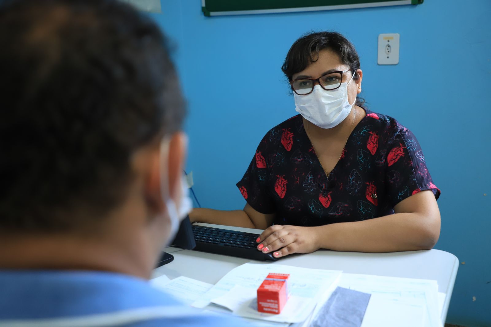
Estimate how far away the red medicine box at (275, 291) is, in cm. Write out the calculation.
Edge pixels: (273, 273), (273, 314)
True size ≈ 8.3 cm
Size in the image = 314 - 273 = 41 px
Focal length ≈ 410 px
Distance = focal length × true size / size in the image = 410 × 8.3 / 41 = 83.0 cm
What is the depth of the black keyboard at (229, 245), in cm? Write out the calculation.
Edge pixels: (194, 247), (276, 259)
True size ≈ 24.3 cm
Size in the image = √((276 - 194)² + (259 - 247)²) = 83 px
Distance = focal length × true size / size in the image = 410 × 24.3 / 83 = 120.0 cm
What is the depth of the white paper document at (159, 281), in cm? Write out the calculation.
Edge pixels: (153, 285), (168, 277)
True size ≈ 4.2 cm
Size in the image = √((168 - 153)² + (285 - 277)²) = 17 px
Distance = focal length × true size / size in the image = 410 × 4.2 / 17 = 101.3 cm
